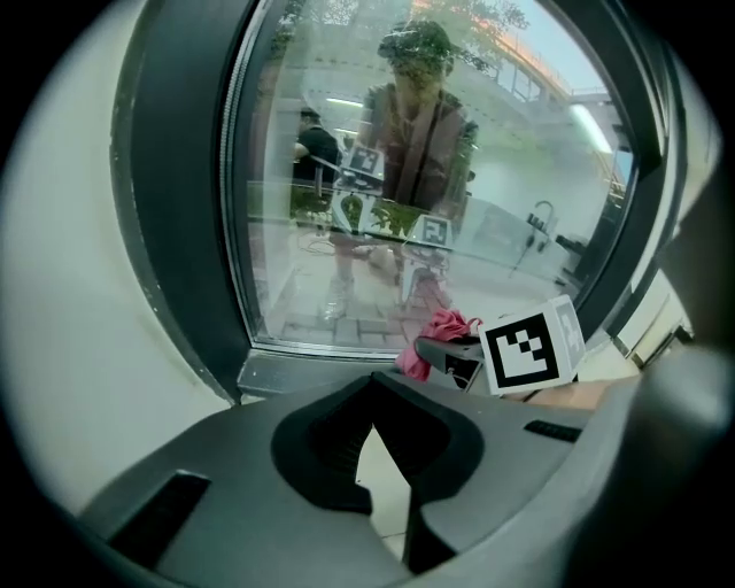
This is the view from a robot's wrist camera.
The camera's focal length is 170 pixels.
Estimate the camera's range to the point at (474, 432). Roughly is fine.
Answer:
4 cm.
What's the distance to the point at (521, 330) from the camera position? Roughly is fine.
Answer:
11 cm.
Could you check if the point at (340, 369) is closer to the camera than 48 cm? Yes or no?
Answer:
Yes.
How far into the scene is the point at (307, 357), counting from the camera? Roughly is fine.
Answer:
29 cm.
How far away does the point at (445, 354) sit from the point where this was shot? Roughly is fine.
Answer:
19 cm.
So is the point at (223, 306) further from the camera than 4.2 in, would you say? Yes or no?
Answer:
Yes.
